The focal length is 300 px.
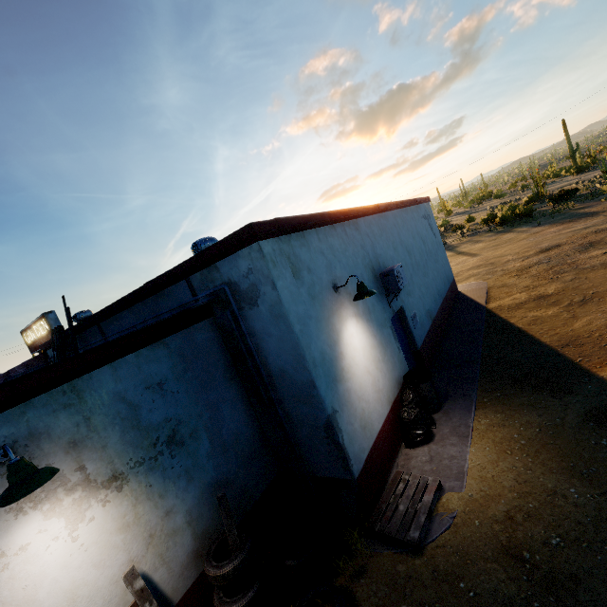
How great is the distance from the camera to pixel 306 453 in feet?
17.2

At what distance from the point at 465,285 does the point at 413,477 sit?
13.4 meters

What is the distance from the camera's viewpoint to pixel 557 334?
27.0ft

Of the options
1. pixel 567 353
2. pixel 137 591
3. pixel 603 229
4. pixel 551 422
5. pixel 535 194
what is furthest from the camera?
pixel 535 194

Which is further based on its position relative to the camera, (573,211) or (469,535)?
(573,211)

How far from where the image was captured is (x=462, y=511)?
178 inches

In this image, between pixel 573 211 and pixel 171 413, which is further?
pixel 573 211

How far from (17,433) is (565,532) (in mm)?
6428

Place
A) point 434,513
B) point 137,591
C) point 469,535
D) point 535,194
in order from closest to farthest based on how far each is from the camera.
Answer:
point 137,591 → point 469,535 → point 434,513 → point 535,194

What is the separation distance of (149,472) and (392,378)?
194 inches

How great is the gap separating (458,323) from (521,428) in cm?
637

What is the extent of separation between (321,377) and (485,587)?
309cm

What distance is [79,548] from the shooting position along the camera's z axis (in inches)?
130

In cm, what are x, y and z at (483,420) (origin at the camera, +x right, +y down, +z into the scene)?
(365, 238, 616)

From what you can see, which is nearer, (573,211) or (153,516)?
(153,516)

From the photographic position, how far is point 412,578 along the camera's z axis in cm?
392

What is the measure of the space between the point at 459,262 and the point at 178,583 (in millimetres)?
24534

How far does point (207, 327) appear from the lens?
5.24 m

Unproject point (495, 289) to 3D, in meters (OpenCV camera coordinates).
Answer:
(8.74, -0.63, 13.81)

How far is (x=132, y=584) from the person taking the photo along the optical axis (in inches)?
138

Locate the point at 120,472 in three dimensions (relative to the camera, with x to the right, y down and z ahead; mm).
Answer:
(-2268, 2103, 3770)

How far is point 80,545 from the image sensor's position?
332 cm

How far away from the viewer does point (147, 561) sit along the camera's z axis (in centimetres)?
376
